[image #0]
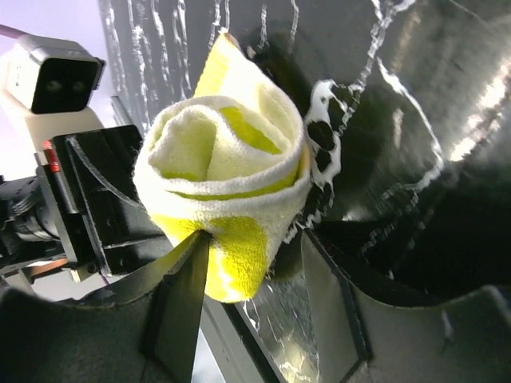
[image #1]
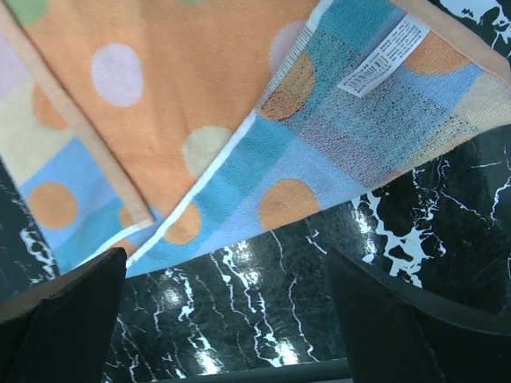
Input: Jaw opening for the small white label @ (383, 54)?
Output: 1.6 centimeters
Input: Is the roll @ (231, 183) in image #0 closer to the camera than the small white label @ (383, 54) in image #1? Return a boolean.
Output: true
